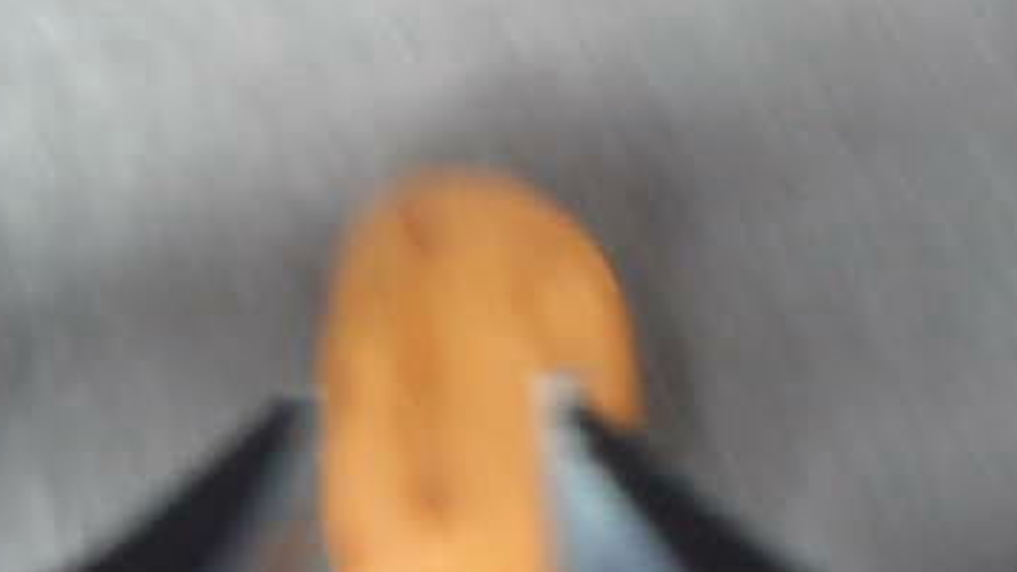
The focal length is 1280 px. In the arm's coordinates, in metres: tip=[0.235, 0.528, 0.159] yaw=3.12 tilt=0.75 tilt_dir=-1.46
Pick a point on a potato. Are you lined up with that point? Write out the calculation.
Potato: at (467, 424)
Spot straight below the gripper: (500, 522)
Error right in the image ≈ -0.005 m
Error up in the image ≈ 0.015 m
Image right, in the arm's axes = (cos(yaw), sin(yaw)) = (cos(3.12), sin(3.12)) = (-1.000, 0.022)
Image up, in the arm's axes = (-sin(yaw), cos(yaw)) = (-0.022, -1.000)
Move = error right × image right + error up × image up = -0.005 × (-1.000, 0.022) + 0.015 × (-0.022, -1.000) = (0.005, -0.015) m
New position = tip + move = (0.235, 0.528) + (0.005, -0.015) = (0.240, 0.513) m
Distance to move = √(0.005² + (-0.015)²) = 0.016 m
Lined up (within 0.02 m)? 0.016 < 0.02, so yes
